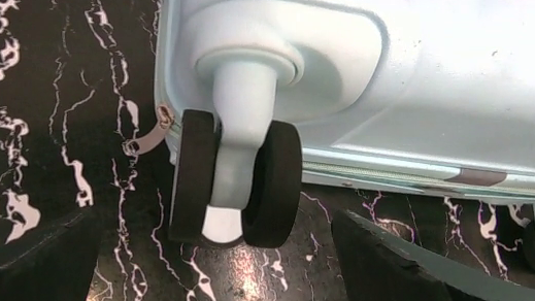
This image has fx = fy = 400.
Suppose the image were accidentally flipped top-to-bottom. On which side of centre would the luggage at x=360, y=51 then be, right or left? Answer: Right
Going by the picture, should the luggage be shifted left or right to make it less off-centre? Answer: Left
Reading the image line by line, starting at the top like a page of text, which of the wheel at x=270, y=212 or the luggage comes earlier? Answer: The luggage
